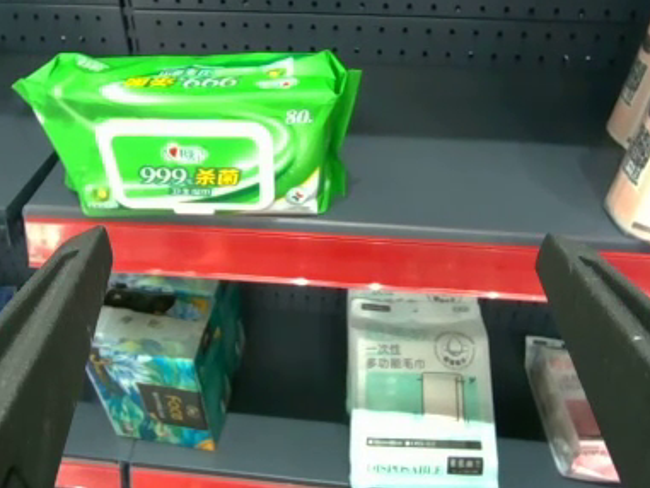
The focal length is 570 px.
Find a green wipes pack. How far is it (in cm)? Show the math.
Pixel: (190, 135)
Endpoints: (48, 134), (345, 132)
Size in the image = sqrt((345 - 48)^2 + (134 - 132)^2) = 297 px
Physical size: about 19.5 cm
Depth = focal length * physical size / size in the image = 570 * 19.5 / 297 = 37.4 cm
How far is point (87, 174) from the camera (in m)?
0.379
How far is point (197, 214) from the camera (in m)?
0.402
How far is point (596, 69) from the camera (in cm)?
57.8
